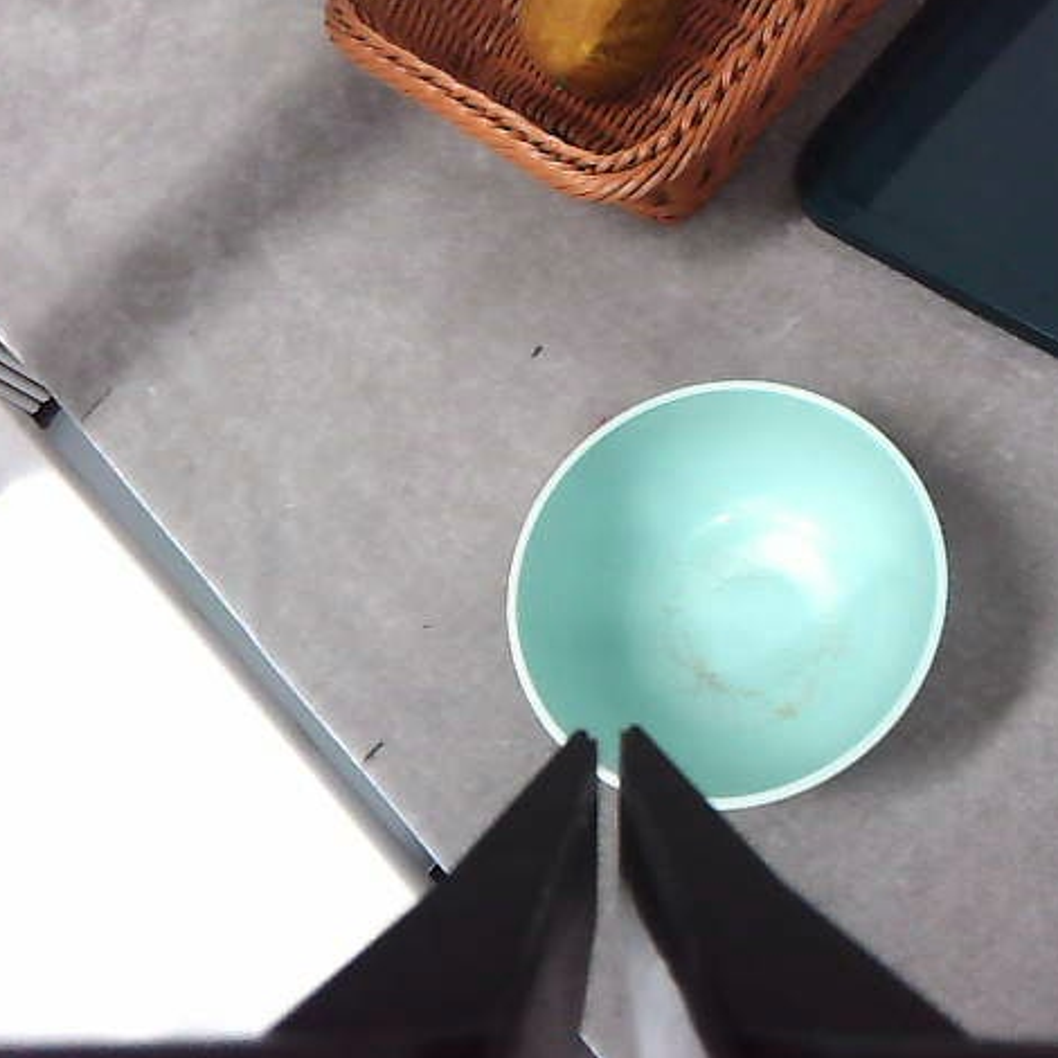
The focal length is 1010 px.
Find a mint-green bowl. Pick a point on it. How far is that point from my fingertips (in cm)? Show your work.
Where the fingertips would meet: pixel (611, 763), depth ≈ 12.3 cm
Mint-green bowl: pixel (728, 572), depth ≈ 32.8 cm
Ahead = object depth - fingertip depth = 32.8 - 12.3 = 20.5 cm
Right of the fingertips ≈ 4.0 cm
Down from the fingertips ≈ -1.2 cm
Total distance = √(ahead² + right² + down²) = √(20.5² + 4.0² + (-1.2)²) = 20.9 cm
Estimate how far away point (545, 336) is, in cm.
38.8
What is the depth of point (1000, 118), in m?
0.353
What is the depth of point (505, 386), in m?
0.386
